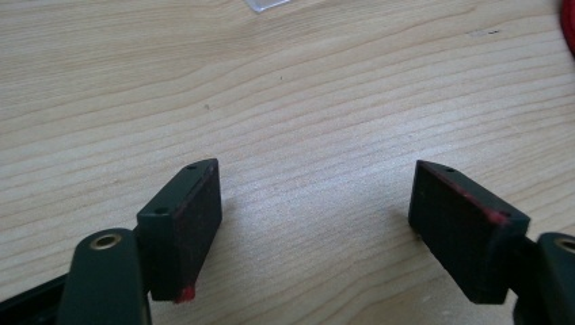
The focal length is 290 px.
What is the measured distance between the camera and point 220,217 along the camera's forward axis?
103mm

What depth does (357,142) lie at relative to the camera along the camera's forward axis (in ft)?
0.398

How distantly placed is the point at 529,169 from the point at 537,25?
98mm

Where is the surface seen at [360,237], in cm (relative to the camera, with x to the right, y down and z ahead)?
(2.5, 2.6, 10.2)

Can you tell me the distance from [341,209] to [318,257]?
0.020 meters

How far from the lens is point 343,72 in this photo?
14.1cm

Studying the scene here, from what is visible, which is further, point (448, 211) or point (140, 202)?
point (140, 202)

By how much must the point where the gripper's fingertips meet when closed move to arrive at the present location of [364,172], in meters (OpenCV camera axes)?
(0.020, -0.002, 0.003)

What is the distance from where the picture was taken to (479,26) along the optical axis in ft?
0.520

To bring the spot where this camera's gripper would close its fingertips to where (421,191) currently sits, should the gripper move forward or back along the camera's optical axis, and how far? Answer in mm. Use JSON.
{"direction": "back", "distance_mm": 28}

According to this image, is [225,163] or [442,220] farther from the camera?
[225,163]

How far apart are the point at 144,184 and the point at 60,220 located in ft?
0.101

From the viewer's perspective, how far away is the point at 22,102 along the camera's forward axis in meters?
0.132

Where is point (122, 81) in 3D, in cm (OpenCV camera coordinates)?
(-7.9, -3.9, 13.8)

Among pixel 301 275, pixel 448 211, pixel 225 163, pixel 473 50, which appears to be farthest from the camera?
pixel 473 50

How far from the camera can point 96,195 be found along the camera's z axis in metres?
0.110

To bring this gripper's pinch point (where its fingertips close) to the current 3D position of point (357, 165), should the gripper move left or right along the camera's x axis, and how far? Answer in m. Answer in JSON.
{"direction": "right", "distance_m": 0.018}

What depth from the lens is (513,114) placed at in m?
0.129

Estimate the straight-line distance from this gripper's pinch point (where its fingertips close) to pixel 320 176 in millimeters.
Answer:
4

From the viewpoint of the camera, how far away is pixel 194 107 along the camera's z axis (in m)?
0.130

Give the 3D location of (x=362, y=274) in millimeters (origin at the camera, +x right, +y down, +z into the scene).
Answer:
(25, 37, 97)

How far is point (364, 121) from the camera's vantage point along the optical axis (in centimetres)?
12.7

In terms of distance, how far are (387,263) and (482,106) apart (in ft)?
0.286

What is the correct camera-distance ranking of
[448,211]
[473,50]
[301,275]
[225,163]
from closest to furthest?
[448,211] < [301,275] < [225,163] < [473,50]

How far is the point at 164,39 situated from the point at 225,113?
6.1 cm

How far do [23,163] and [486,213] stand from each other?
0.521ft
